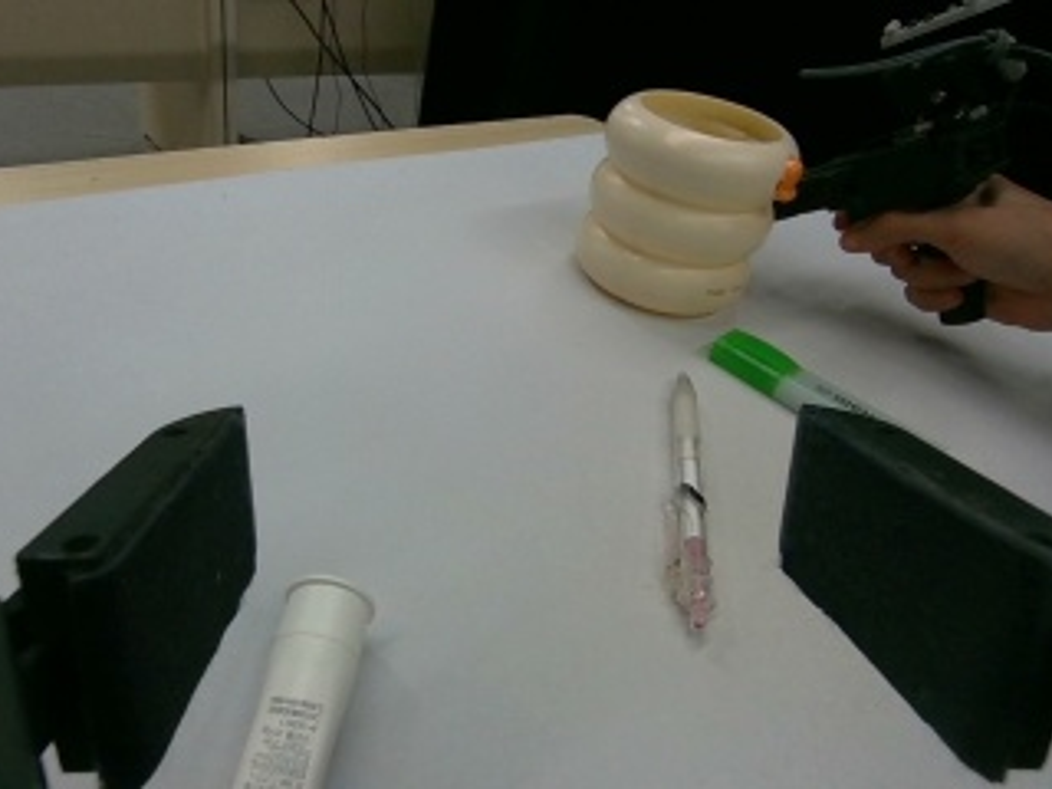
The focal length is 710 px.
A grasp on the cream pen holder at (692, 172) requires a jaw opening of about 0.097 m.
